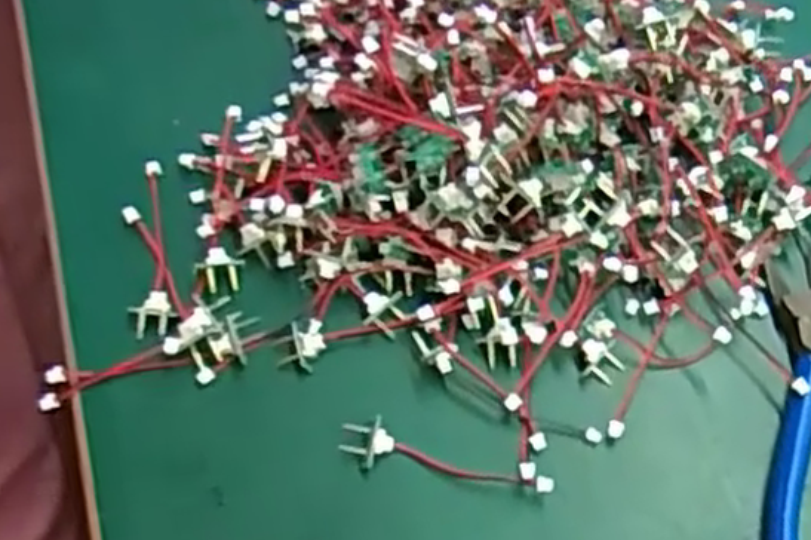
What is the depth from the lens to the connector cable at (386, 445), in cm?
33.4
